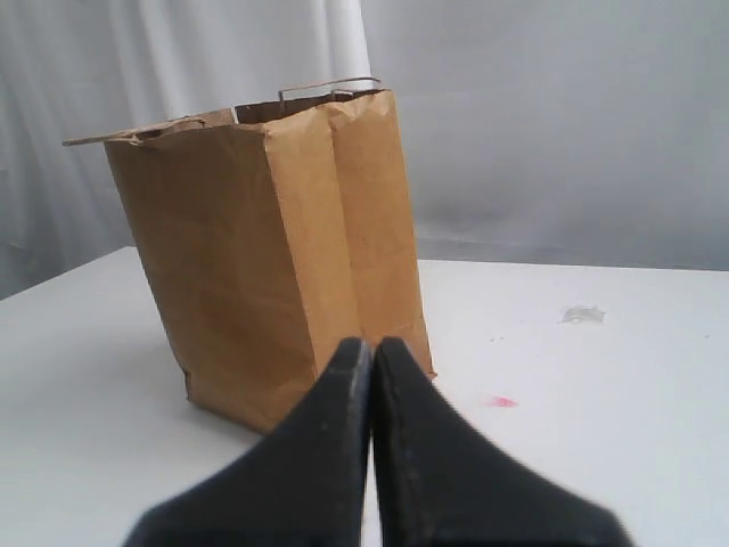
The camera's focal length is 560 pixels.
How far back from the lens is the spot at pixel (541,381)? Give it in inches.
19.6 inches
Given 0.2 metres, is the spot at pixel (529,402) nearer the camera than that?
No
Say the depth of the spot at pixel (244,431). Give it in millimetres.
508 millimetres
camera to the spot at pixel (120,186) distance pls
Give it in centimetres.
48.3 centimetres
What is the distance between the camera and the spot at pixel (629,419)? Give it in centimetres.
43.5 centimetres
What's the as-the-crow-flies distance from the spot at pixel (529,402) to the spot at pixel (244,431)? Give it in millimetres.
251 millimetres
